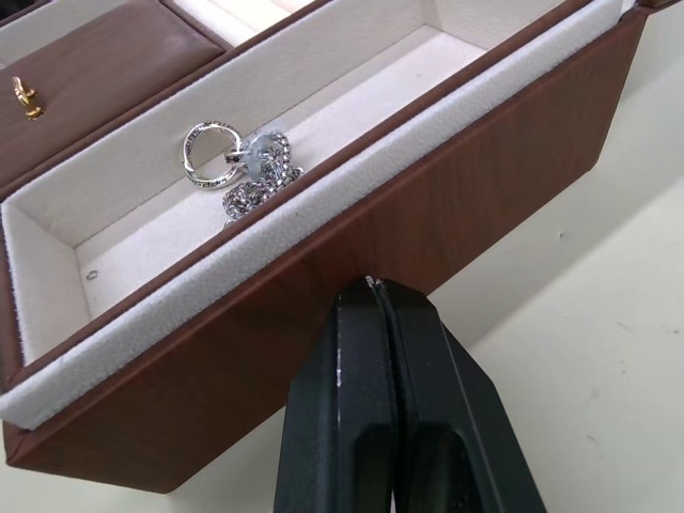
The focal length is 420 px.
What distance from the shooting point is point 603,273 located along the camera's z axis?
0.381 ft

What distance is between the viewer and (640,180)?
13.0 cm

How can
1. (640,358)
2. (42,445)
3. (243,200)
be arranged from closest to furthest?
1. (42,445)
2. (640,358)
3. (243,200)

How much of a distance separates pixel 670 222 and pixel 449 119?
0.081 metres

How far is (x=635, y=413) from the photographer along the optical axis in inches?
3.78

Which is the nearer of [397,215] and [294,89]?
[397,215]

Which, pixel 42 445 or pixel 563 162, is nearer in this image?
pixel 42 445

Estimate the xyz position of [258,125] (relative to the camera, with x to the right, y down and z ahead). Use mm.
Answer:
(-33, -50, 163)

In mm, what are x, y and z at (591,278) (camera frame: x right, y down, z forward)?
(70, 7, 116)

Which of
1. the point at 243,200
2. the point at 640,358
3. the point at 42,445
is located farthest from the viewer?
the point at 243,200

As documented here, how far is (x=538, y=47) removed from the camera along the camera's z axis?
92 mm

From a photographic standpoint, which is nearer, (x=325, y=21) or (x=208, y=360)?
(x=208, y=360)

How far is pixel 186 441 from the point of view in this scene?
0.328 ft

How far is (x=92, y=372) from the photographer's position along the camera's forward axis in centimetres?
7.6

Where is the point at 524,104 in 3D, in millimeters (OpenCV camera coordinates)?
(42, -35, 96)

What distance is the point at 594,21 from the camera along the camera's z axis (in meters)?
0.095

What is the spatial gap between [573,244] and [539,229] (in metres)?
0.011

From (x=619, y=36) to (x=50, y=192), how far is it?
0.568ft

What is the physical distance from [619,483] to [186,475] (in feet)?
0.342

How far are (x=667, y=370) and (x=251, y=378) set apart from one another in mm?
101

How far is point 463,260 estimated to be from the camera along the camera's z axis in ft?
0.402

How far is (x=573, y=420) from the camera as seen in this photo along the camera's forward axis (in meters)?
0.098

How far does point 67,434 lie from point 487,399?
7.7cm
